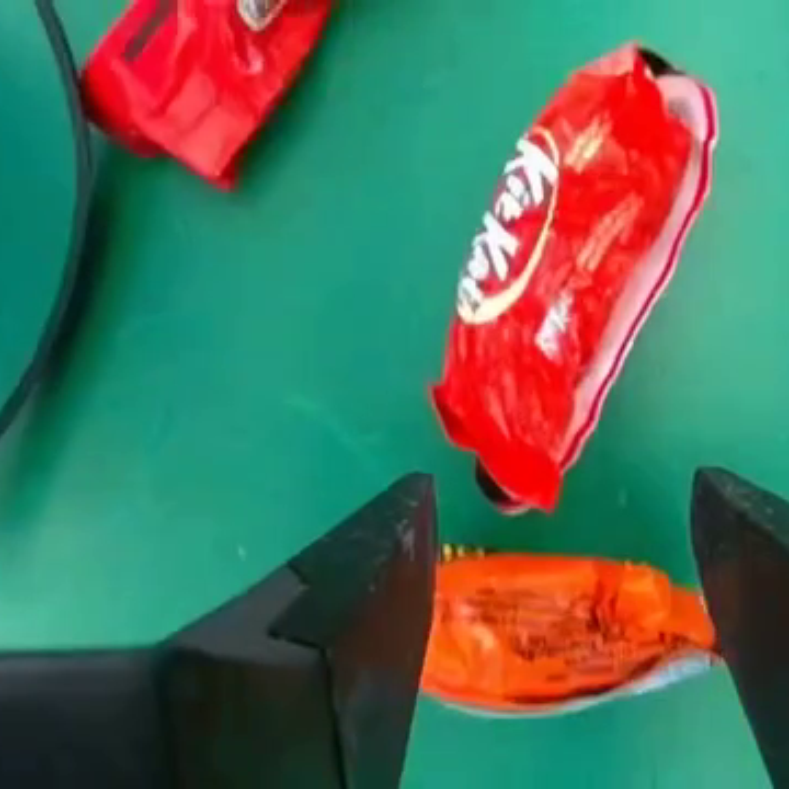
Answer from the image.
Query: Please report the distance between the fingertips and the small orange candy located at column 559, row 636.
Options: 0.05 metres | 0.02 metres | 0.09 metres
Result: 0.02 metres
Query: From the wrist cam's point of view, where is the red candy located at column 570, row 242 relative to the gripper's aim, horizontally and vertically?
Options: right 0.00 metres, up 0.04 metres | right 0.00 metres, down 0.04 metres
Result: right 0.00 metres, up 0.04 metres
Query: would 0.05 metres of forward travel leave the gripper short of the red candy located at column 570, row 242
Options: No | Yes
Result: No
